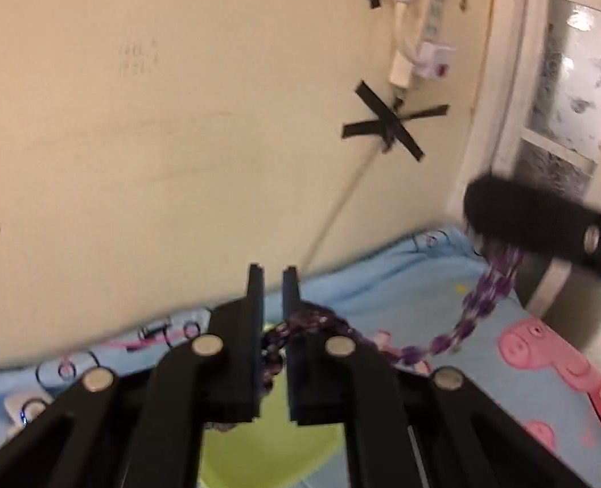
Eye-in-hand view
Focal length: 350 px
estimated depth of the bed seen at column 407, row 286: 54.5 cm
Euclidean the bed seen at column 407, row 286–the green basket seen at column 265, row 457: 34.3 cm
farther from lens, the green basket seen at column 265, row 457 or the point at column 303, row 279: the point at column 303, row 279
